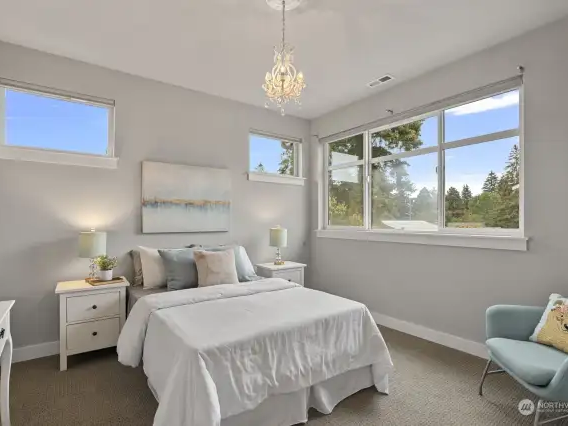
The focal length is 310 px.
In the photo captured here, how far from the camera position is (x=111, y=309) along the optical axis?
9.13 ft

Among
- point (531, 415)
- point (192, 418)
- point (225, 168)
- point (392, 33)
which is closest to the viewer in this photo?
point (192, 418)

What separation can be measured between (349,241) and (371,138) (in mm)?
1378

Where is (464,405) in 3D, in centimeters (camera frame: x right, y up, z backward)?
(125, -133, -219)

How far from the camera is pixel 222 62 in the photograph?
9.93 feet

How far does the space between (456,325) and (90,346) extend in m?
3.40

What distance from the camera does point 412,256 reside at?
11.4 ft

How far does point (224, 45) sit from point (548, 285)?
333 centimetres

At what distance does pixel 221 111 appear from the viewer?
3.92 meters

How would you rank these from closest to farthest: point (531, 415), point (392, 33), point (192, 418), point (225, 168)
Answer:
point (192, 418)
point (531, 415)
point (392, 33)
point (225, 168)

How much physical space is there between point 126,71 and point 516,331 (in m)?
4.15

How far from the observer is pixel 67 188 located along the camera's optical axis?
294 centimetres

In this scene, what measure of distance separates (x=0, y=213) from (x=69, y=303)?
100 centimetres

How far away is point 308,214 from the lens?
4822 millimetres

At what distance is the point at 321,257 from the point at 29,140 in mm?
3649

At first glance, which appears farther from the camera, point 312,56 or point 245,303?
point 312,56

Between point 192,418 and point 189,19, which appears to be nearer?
point 192,418

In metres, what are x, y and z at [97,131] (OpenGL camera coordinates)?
(-1.93, 0.84, -3.19)

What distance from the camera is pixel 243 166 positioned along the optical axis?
161 inches

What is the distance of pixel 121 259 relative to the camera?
3214mm

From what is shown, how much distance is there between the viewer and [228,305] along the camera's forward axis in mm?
2304

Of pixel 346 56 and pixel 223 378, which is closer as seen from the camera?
pixel 223 378

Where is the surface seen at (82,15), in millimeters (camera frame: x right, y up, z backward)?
(-1512, 1481, -2313)
